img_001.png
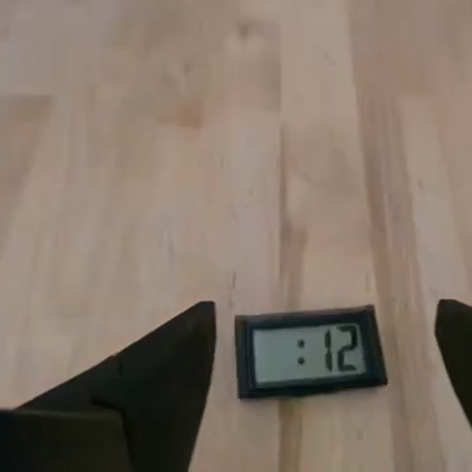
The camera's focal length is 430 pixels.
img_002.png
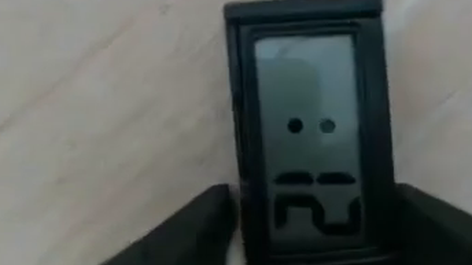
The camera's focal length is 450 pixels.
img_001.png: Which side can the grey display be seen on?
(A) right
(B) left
(A)
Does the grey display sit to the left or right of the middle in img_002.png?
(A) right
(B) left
(A)
